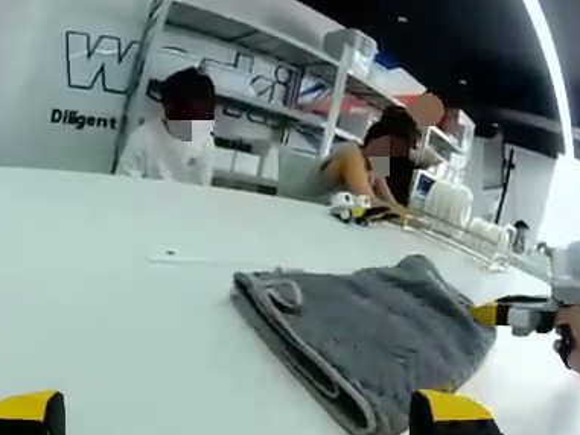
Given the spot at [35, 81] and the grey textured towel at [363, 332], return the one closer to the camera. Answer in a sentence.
Of the spot at [35, 81] and the grey textured towel at [363, 332], nearest the camera position is the grey textured towel at [363, 332].

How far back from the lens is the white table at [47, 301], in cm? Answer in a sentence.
The white table at [47, 301] has a depth from the camera of 19.0 cm.

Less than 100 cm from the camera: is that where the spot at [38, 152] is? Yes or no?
no

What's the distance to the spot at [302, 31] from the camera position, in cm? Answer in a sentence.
Seen from the camera, the spot at [302, 31] lies at a depth of 298.9 cm.

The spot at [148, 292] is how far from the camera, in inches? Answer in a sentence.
Measured from the camera, the spot at [148, 292] is 10.2 in away.

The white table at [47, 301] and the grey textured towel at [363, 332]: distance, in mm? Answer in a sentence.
The vector from the white table at [47, 301] to the grey textured towel at [363, 332] has a length of 256 mm.

